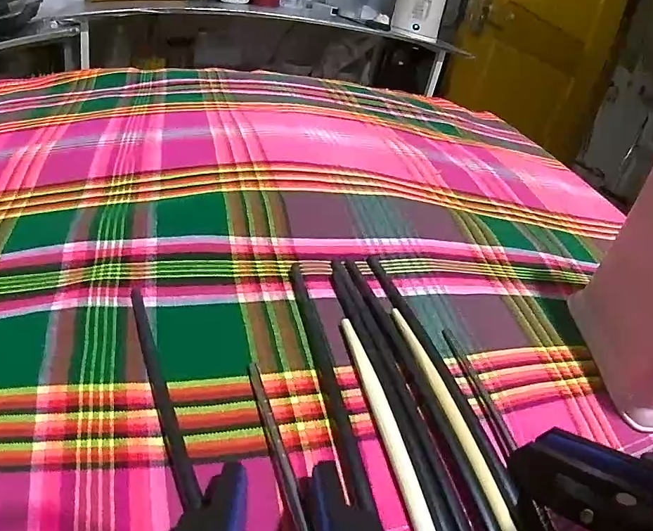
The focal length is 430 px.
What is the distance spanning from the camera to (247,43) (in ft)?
4.297

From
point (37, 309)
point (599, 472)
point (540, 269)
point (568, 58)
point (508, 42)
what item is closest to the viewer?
point (599, 472)

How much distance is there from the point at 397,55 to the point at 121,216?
61.19 inches

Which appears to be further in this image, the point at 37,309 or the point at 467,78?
the point at 467,78

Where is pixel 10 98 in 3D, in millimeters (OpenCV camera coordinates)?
(-306, -194, 334)

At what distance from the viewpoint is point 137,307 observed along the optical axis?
15.5 centimetres

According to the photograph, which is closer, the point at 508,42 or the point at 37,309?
the point at 37,309

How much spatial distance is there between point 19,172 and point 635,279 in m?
0.357

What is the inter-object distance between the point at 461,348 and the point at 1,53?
4.034 feet

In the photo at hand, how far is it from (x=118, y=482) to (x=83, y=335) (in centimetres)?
5.9

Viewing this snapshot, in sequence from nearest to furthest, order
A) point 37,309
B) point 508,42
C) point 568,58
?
1. point 37,309
2. point 508,42
3. point 568,58

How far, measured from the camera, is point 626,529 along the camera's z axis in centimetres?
8.2

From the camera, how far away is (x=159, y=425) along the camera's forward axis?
0.121 metres

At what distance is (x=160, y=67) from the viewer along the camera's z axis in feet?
4.034

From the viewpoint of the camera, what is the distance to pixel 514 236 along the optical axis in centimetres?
27.5

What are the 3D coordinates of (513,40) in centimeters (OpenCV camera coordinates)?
(68.4, -85.1, 132.2)

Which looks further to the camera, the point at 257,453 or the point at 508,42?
the point at 508,42

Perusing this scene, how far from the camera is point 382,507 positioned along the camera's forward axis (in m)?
0.117

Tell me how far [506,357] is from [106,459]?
0.547ft

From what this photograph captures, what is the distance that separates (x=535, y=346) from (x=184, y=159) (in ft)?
0.716

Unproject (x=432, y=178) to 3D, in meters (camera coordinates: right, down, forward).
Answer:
(0.077, -0.065, 0.308)

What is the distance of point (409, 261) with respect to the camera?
0.218 metres

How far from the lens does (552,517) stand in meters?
0.124
